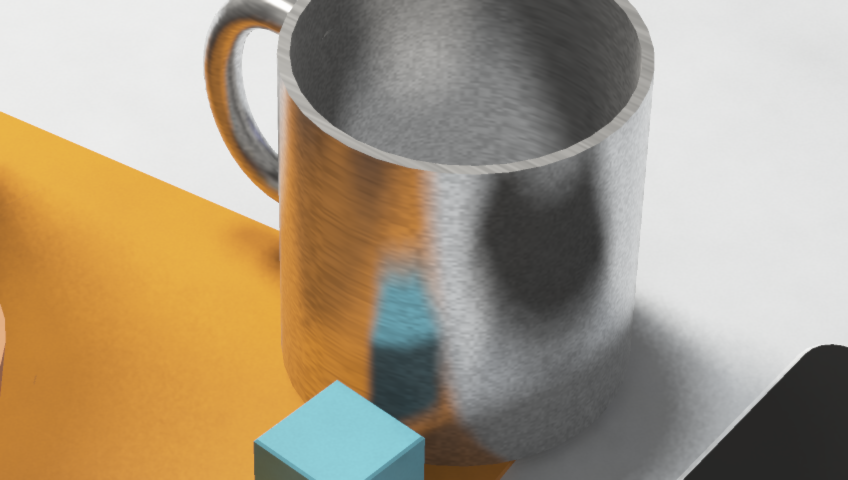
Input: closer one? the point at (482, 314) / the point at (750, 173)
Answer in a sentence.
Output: It looks like the point at (482, 314) is nearer.
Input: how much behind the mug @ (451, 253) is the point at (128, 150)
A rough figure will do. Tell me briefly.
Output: Around 14 cm deeper.
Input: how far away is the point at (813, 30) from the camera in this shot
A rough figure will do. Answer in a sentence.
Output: The camera is 91 cm from the point at (813, 30).
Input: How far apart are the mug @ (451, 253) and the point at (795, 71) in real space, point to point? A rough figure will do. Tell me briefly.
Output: Looks like 20 cm.
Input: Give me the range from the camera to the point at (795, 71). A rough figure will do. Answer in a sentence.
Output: It's about 90 cm away.
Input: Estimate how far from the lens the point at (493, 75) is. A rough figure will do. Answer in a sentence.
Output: The point at (493, 75) sits about 80 cm away.
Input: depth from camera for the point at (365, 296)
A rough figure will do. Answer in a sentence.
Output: I'd estimate 75 cm.
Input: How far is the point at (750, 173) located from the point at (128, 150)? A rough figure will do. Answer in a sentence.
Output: It's about 17 cm.
